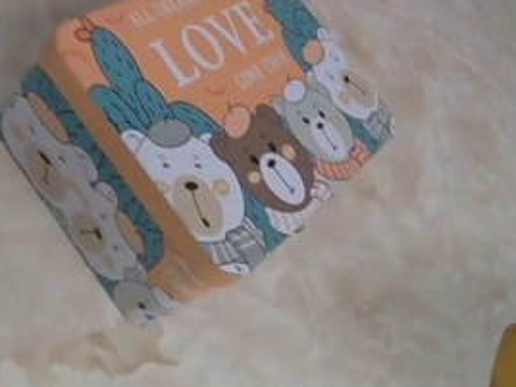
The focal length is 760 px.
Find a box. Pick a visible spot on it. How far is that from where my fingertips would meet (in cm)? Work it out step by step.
Where the fingertips would meet: at (157, 359), depth ≈ 9.4 cm
Box: at (191, 116), depth ≈ 33.1 cm
Forward = object depth - fingertip depth = 33.1 - 9.4 = 23.7 cm
Right of the fingertips ≈ 1.7 cm
Down from the fingertips ≈ -2.0 cm
Total distance = √(forward² + right² + down²) = √(23.7² + 1.7² + (-2.0)²) = 23.8 cm
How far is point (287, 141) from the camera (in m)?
0.358
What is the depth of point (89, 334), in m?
0.331
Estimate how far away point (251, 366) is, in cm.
36.7
